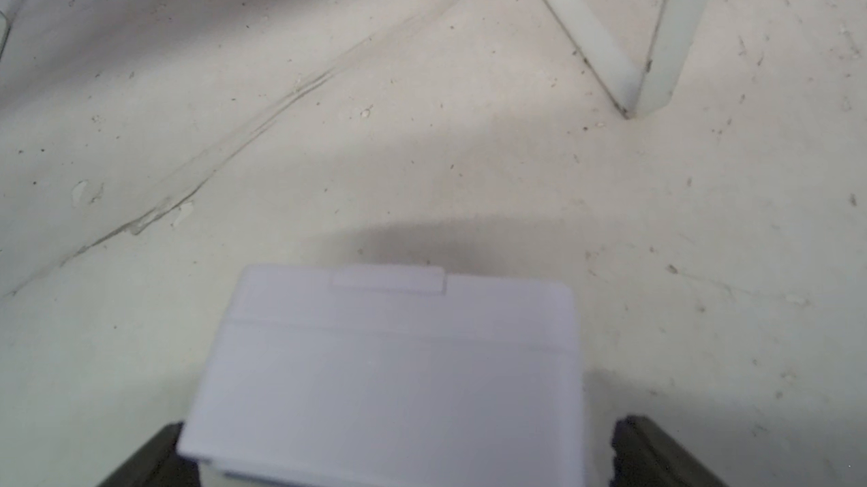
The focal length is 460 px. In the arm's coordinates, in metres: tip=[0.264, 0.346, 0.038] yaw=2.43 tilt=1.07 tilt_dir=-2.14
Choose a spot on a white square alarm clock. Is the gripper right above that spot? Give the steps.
White square alarm clock: at (392, 392)
Going straight down, the gripper lands at: (404, 444)
Error right in the image ≈ 0.007 m (measured parallel to the ground, though from here the point appears left of the landing spot)
Error up in the image ≈ 0.002 m
Image right, in the arm's axes = (cos(yaw), sin(yaw)) = (cos(2.43), sin(2.43)) = (-0.757, 0.653)
Image up, in the arm's axes = (-sin(yaw), cos(yaw)) = (-0.653, -0.757)
Move = error right × image right + error up × image up = 0.007 × (-0.757, 0.653) + 0.002 × (-0.653, -0.757) = (-0.007, 0.003) m
Goal = tip + move = (0.264, 0.346) + (-0.007, 0.003) = (0.257, 0.349) m
Distance to move = √((-0.007)² + 0.003²) = 0.008 m
Lined up (within 0.02 m)? 0.008 < 0.02, so yes
